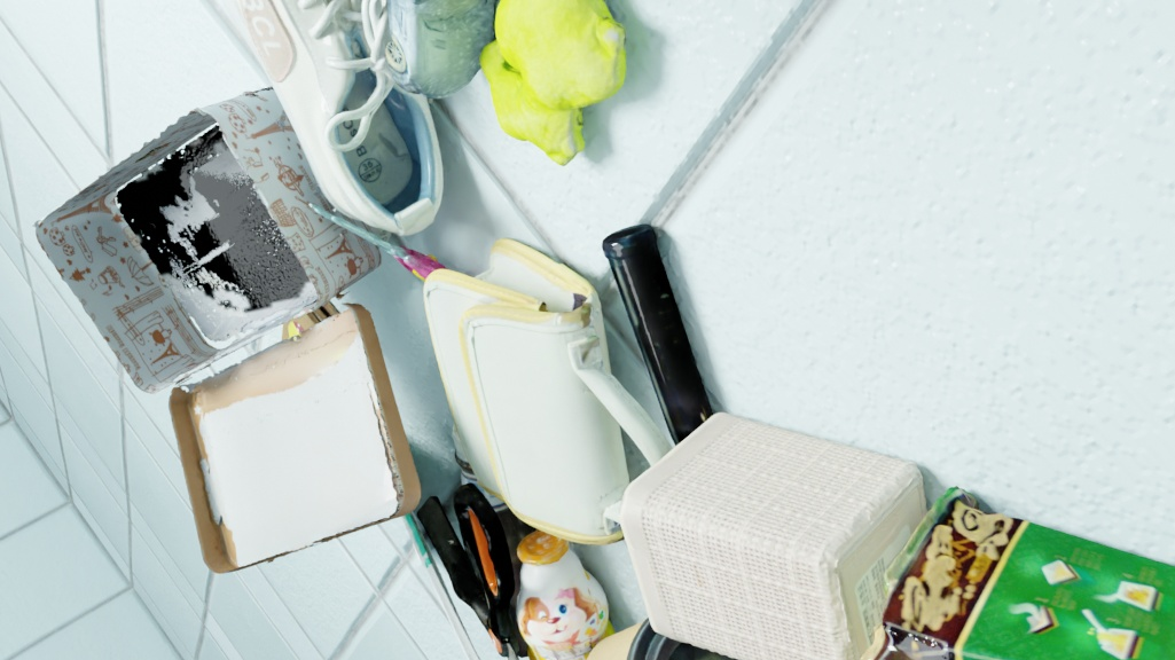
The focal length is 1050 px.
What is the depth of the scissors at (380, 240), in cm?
60.8
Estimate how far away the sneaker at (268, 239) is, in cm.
74.3
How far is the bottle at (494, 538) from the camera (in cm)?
75.4
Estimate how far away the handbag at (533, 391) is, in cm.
58.0
